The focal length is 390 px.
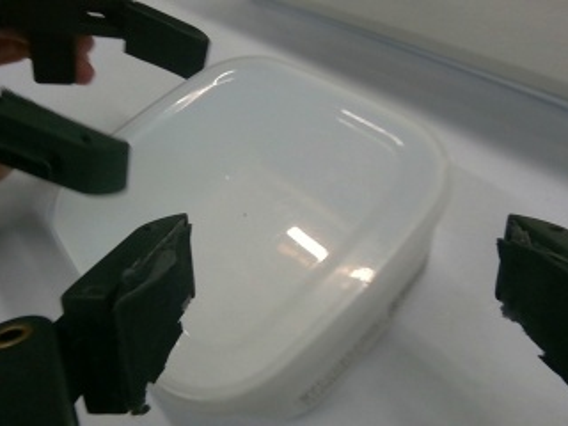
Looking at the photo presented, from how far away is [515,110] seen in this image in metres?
0.200

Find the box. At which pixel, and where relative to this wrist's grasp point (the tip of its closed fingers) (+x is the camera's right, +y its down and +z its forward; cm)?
[274, 220], offset (-2.2, -0.2, 9.0)

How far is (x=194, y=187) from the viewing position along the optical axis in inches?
9.04

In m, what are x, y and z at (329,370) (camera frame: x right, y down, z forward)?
(0.018, 0.063, 0.153)

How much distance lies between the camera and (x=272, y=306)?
6.89 inches

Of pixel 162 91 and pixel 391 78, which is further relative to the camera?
pixel 162 91

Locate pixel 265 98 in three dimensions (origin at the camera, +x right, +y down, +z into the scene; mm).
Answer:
(-12, -77, 261)

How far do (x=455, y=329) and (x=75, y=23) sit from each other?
0.683 feet

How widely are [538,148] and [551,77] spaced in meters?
0.038

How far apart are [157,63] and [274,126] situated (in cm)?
7.8

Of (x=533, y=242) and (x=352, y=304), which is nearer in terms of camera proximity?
(x=533, y=242)

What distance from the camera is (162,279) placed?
77 mm

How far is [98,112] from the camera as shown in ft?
0.981

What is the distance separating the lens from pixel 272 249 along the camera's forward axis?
192mm

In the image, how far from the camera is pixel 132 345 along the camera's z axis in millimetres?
67

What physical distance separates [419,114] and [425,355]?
13.5cm

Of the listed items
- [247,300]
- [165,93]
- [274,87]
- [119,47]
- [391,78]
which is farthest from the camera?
[119,47]

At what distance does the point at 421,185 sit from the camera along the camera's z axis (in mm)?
191
